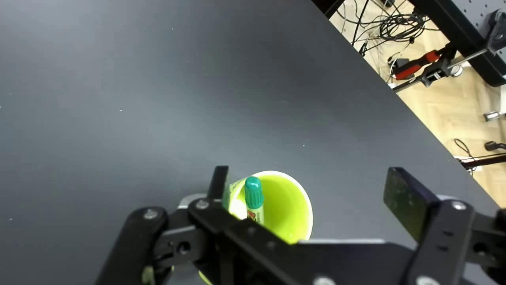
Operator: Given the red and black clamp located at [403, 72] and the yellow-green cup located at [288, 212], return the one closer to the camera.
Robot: yellow-green cup
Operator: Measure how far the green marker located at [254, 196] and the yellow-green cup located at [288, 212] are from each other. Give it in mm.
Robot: 69
